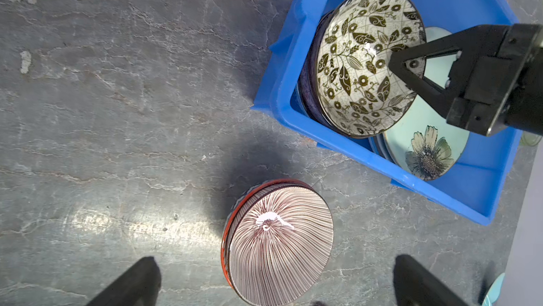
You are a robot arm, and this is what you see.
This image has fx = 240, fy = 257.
[request] If x were measured rightward from the left edge, which of the mint green flower plate at <429, 147> and the image centre would have the higher x, the centre or the object?
[reply] the object
[request] A puck slides from the mint green flower plate at <429, 147> horizontally toward the left border of the image. Will it go over the image's central vertical line?
[reply] yes
